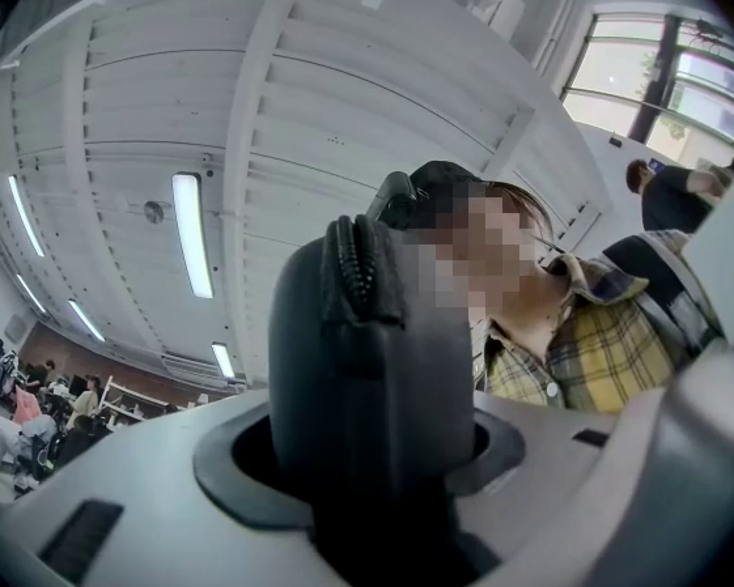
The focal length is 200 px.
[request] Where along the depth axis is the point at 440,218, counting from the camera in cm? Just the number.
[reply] 22.5
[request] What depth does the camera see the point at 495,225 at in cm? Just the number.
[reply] 21.9
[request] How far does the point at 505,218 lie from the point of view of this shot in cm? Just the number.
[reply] 22.0
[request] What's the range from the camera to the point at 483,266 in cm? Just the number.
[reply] 23.0
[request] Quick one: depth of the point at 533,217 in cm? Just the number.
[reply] 22.6
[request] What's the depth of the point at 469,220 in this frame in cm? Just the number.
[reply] 22.0
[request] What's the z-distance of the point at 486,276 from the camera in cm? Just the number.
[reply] 23.5
